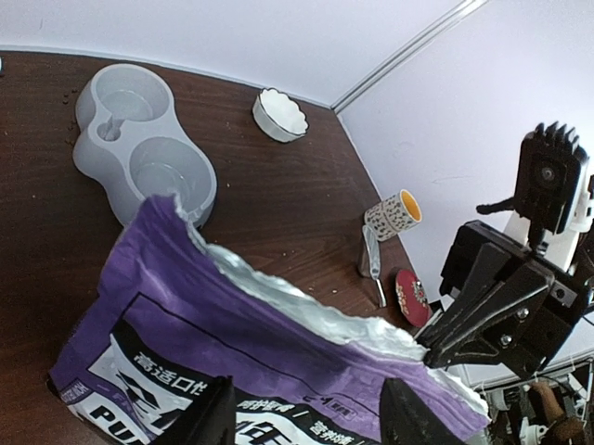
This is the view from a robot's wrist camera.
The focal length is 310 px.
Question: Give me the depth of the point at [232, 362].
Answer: The point at [232, 362] lies at roughly 10.2 cm from the camera.

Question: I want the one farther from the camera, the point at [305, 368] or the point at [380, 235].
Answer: Ranking the point at [305, 368] and the point at [380, 235] by depth, the farther comes out as the point at [380, 235].

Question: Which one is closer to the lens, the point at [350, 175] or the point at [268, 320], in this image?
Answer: For the point at [350, 175] versus the point at [268, 320], closer to the camera is the point at [268, 320].

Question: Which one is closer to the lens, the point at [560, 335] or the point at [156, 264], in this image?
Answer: Looking at the point at [560, 335] and the point at [156, 264], the camera sits closer to the point at [156, 264].

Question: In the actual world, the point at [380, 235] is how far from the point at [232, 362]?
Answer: The distance of the point at [380, 235] from the point at [232, 362] is about 67.9 cm.

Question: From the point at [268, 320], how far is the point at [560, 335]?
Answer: Straight-line distance, the point at [268, 320] to the point at [560, 335]: 17.7 cm.

